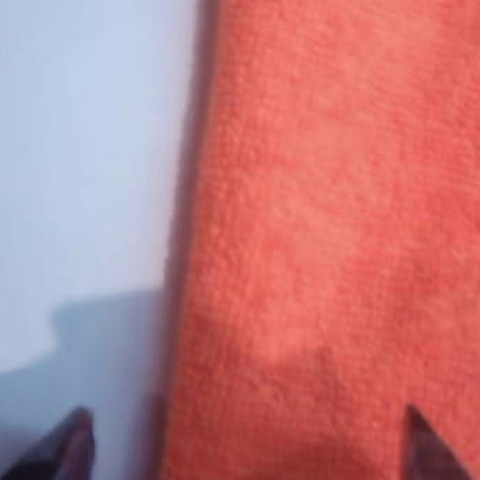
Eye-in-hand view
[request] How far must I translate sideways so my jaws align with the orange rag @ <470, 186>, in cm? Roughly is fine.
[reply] right by 4 cm
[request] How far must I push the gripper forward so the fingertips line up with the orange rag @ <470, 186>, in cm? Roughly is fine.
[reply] roughly 5 cm
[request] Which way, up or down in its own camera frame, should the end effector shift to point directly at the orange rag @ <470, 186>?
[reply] up
